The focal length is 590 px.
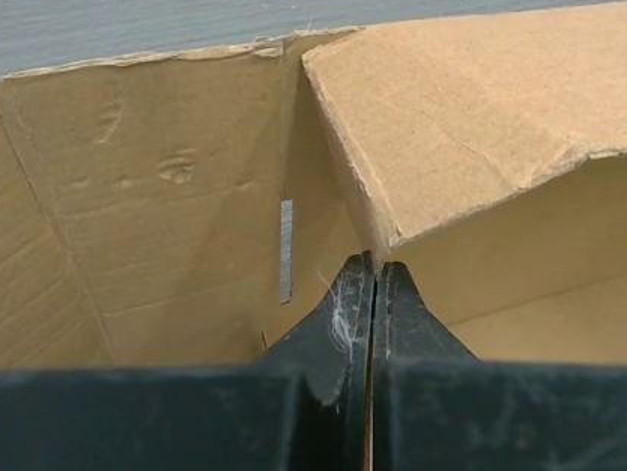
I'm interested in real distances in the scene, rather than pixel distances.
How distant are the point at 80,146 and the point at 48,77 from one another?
20mm

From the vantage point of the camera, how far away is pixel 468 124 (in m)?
0.141

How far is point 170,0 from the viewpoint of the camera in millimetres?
440

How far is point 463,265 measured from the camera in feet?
0.839

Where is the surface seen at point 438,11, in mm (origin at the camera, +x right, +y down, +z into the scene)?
(102, -184, 465)

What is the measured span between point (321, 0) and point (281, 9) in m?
0.035

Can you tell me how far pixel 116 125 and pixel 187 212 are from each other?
0.036 meters

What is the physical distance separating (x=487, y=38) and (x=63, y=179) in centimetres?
12.4

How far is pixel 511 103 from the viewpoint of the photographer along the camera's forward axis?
0.145 m

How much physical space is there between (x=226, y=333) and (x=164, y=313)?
28 mm

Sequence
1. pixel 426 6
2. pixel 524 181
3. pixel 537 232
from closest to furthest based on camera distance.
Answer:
pixel 524 181 < pixel 537 232 < pixel 426 6

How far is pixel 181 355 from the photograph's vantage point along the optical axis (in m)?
0.229

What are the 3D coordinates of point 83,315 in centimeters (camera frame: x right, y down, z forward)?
(-7.3, 2.5, 19.7)

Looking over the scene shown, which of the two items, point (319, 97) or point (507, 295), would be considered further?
point (507, 295)

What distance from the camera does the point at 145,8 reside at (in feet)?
1.418

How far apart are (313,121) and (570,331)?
0.195 meters

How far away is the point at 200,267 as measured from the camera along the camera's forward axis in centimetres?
20.1

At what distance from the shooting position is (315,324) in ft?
0.337

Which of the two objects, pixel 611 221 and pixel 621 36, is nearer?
pixel 621 36

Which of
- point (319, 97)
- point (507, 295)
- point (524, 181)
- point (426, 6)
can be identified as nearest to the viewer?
point (524, 181)

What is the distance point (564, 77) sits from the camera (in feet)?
0.497

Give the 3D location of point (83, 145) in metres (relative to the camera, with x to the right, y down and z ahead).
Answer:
(-0.059, -0.024, 0.158)
